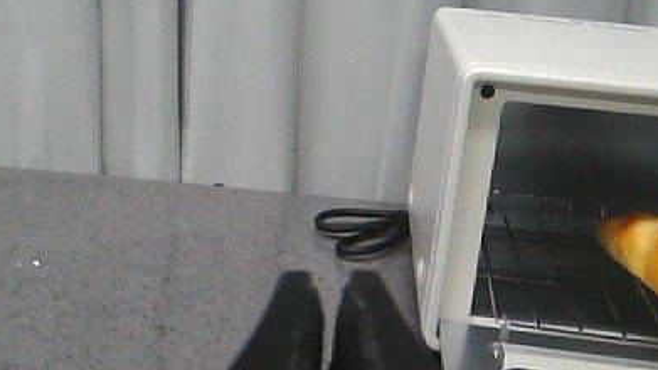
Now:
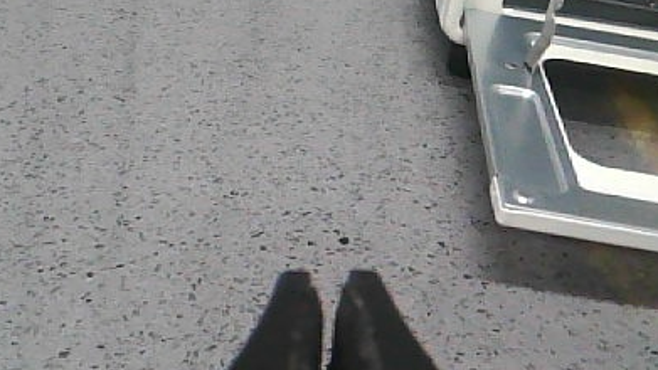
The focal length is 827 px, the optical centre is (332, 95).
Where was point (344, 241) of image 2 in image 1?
out of view
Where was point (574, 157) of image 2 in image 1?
out of view
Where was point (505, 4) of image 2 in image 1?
[473, 312]
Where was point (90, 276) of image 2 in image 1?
out of view
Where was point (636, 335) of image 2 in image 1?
out of view
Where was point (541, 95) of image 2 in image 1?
out of view
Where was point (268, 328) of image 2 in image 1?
on the gripper
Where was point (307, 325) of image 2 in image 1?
on the gripper
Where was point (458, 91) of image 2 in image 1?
out of view
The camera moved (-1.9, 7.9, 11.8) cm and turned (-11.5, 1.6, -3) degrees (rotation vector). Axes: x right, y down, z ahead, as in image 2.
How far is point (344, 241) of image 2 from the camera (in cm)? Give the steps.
In image 1: out of view, so can't triangulate
Depth ≈ 29.9 cm
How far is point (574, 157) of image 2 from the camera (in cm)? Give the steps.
In image 1: out of view, so can't triangulate
Depth ≈ 30.6 cm
